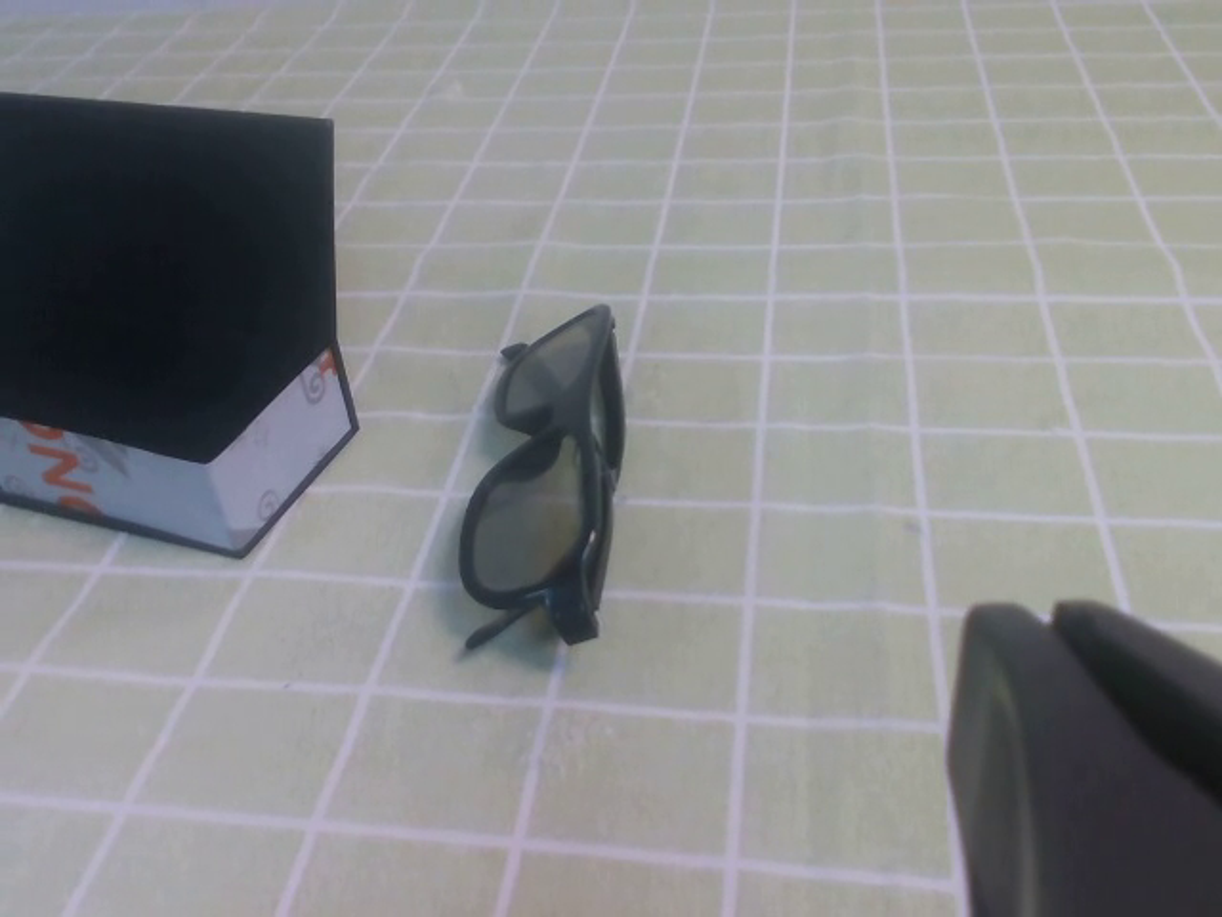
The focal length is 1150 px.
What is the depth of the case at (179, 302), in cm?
36.1
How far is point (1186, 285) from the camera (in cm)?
43.3
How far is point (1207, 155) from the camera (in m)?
0.508
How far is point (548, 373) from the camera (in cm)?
38.2
